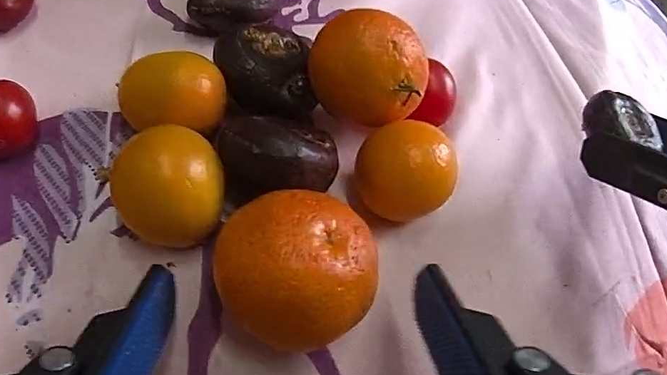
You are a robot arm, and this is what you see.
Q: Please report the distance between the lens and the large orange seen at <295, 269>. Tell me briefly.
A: Depth: 10.4 cm.
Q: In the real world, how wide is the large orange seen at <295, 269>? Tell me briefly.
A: Roughly 4.4 cm.
